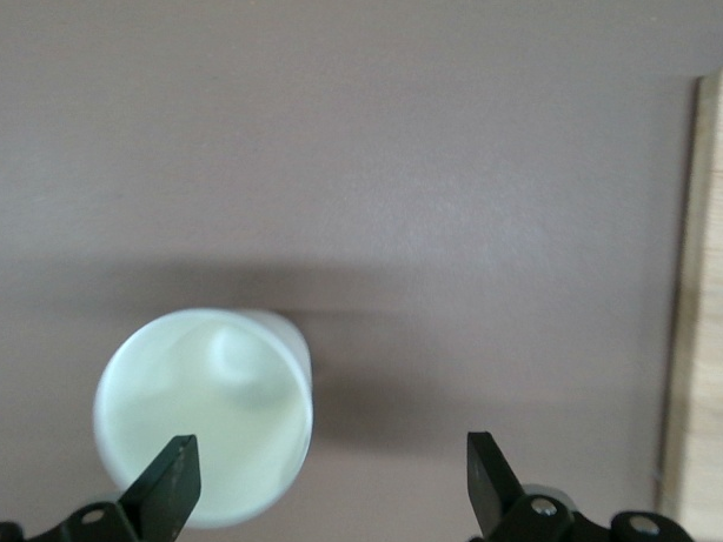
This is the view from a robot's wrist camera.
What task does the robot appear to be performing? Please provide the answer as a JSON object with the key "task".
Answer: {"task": "possibly approaching a cup in order to grasp it"}
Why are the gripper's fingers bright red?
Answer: The gripper's fingers are not bright red; they are black.
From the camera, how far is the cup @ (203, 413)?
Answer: 21.0 cm.
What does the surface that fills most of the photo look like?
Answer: It is a plain, smooth, greyish surface.
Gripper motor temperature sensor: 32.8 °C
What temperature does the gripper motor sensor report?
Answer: The gripper motor temperature sensor reports 32.8 °C.
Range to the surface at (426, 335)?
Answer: 23.7 cm.
